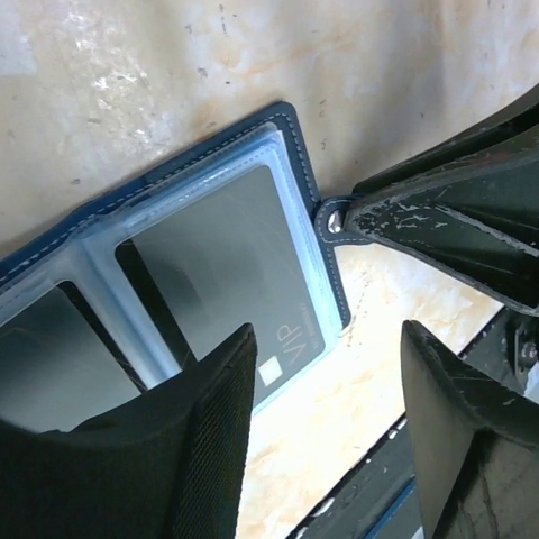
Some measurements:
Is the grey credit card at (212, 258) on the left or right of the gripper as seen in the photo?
left
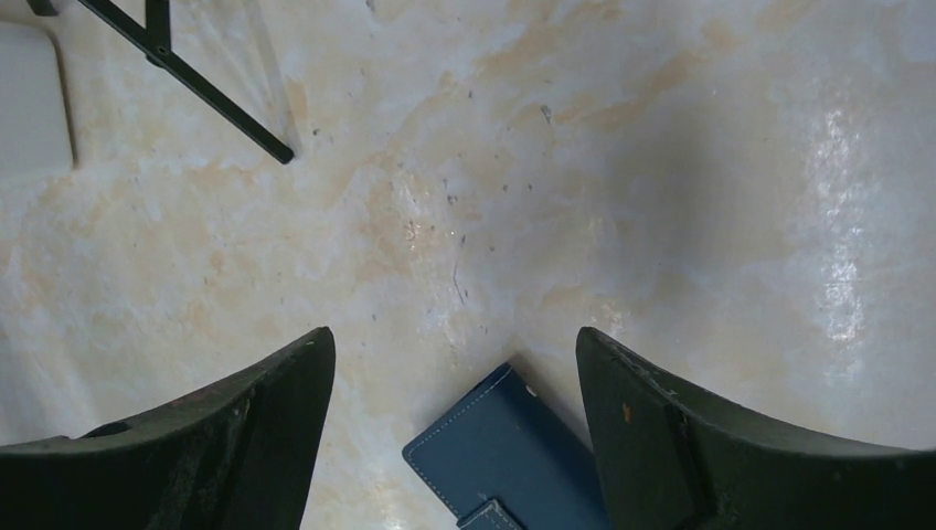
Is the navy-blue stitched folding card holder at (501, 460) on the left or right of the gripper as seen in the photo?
right
